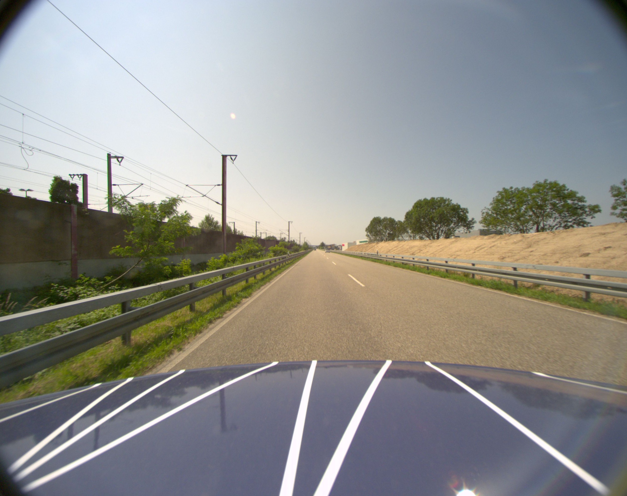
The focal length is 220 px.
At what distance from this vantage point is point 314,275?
13469 mm

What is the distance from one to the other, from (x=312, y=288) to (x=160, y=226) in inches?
274

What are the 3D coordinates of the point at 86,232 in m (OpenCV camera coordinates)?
(-9.82, -0.78, 9.48)

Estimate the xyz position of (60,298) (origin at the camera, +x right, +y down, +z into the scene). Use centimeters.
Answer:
(-773, 147, 670)

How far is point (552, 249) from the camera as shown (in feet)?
33.2

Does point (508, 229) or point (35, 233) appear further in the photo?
point (508, 229)

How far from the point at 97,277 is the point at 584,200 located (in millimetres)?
45058

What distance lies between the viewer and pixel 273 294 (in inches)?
323

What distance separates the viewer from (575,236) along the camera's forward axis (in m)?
10.2

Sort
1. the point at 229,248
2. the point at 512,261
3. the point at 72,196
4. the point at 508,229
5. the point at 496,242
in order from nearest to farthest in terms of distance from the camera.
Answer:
the point at 512,261 < the point at 496,242 < the point at 229,248 < the point at 508,229 < the point at 72,196

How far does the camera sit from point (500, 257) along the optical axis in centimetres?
1211

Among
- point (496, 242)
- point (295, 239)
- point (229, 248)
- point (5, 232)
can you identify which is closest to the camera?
point (5, 232)

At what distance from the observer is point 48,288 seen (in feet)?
26.1

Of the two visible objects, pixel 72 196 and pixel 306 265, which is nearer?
pixel 306 265

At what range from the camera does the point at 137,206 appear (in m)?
9.52

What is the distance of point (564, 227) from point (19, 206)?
1613 inches

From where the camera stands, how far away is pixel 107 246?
34.2 feet

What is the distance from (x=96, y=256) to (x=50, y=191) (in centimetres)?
4334

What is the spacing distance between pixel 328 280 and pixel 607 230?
12.1 m

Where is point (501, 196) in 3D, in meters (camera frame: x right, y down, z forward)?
(24.60, -7.11, 28.94)

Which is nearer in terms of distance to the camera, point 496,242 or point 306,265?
point 496,242

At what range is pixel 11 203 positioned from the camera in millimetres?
7146

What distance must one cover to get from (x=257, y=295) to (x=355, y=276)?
6273 millimetres
